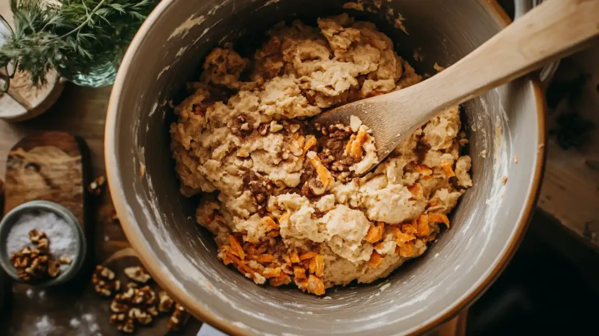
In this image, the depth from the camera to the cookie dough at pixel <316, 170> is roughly 40.6 cm.
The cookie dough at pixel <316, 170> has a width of 18.0 cm.
